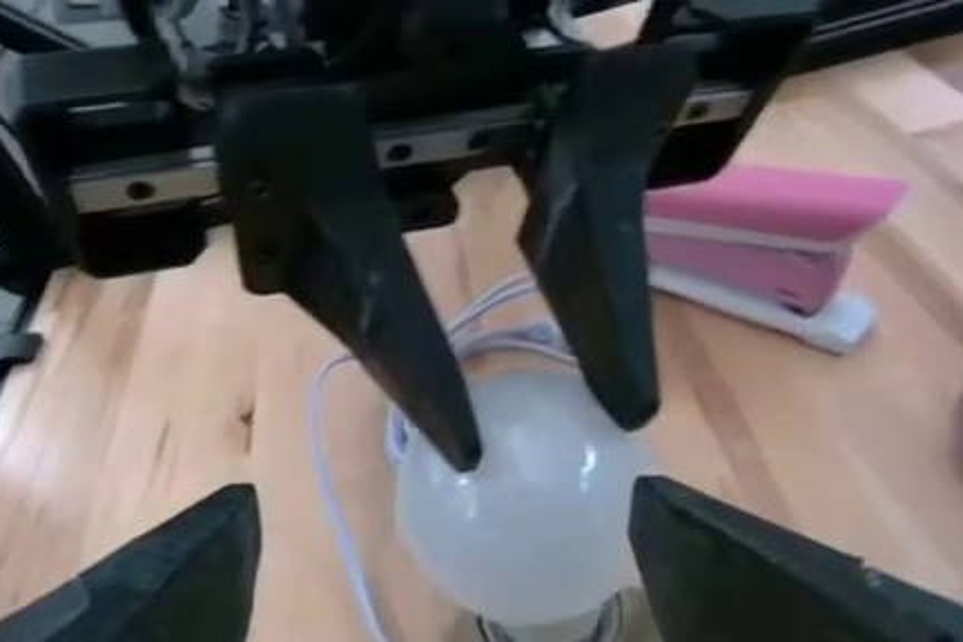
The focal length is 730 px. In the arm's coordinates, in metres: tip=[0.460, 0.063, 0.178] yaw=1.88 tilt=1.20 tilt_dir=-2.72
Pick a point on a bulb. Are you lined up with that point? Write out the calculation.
Bulb: at (529, 524)
Going straight down, the gripper lands: below the image
Gap right in the image ≈ 0.010 m
Gap up in the image ≈ 0.021 m
Image right, in the arm's axes = (cos(yaw), sin(yaw)) = (cos(1.88), sin(1.88)) = (-0.304, 0.953)
Image up, in the arm's axes = (-sin(yaw), cos(yaw)) = (-0.953, -0.304)
Move = gap right * image right + gap up * image up = 0.010 * (-0.304, 0.953) + 0.021 * (-0.953, -0.304) = (-0.023, 0.003) m
Goal = tip + move = (0.460, 0.063) + (-0.023, 0.003) = (0.437, 0.066) m
Length of the move = sqrt((-0.023)^2 + 0.003^2) = 0.023 m
Lined up (within 0.02 m)? 0.023 >= 0.02, so no
